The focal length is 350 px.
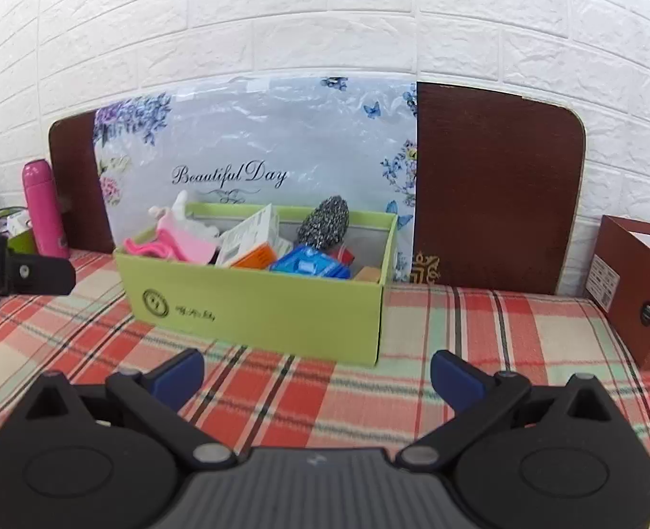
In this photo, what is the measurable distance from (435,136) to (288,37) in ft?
0.709

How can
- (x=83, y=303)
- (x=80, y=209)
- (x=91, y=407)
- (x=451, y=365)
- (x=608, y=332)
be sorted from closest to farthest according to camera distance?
(x=91, y=407), (x=451, y=365), (x=608, y=332), (x=83, y=303), (x=80, y=209)

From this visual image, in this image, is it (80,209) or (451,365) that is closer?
(451,365)

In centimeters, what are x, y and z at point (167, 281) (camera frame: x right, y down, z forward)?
(-15.2, 1.7, 32.0)

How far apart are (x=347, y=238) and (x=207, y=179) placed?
0.206m

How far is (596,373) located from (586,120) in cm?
29.8

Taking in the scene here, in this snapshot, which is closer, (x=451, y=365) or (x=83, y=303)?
(x=451, y=365)

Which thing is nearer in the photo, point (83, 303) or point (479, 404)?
point (479, 404)

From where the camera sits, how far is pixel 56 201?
1.656 feet

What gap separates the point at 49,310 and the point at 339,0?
1.805ft

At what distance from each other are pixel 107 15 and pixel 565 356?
2.563 ft

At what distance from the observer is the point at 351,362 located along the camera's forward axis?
0.310 m

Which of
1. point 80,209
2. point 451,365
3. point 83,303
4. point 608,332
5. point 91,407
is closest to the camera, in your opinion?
point 91,407

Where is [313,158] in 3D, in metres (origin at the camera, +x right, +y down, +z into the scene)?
(-0.014, -0.126, 0.408)

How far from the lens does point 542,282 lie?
402 millimetres

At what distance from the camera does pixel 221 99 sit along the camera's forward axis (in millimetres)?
398

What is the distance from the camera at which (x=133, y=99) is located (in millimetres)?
430

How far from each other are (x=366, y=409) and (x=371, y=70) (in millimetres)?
359

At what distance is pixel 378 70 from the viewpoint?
369mm

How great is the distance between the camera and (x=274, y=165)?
0.422 m

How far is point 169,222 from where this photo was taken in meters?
0.329

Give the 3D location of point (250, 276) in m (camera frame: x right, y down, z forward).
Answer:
(-0.062, 0.010, 0.289)

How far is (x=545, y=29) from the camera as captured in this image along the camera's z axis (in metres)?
0.292
